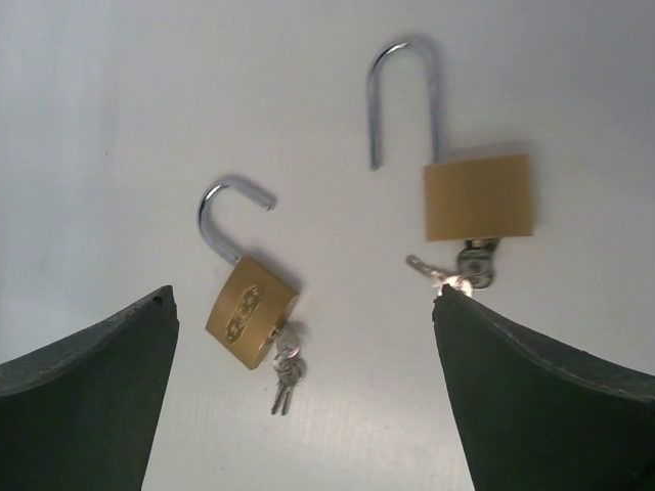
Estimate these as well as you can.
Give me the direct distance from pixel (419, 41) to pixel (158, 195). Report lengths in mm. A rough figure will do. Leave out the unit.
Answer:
240
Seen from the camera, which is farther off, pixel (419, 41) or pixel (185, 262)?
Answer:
pixel (185, 262)
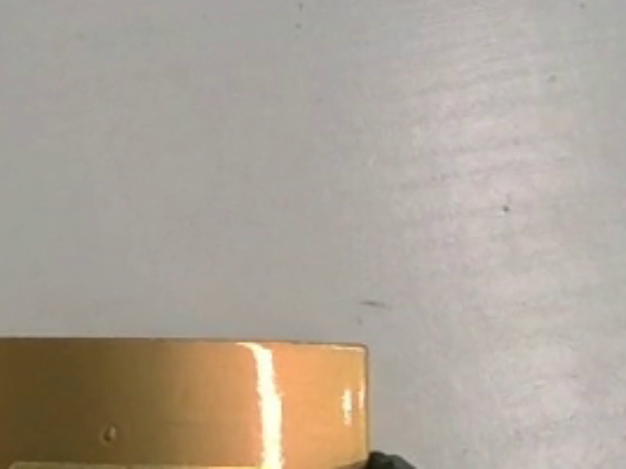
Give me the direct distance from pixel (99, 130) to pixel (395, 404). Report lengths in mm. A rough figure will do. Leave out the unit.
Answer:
63
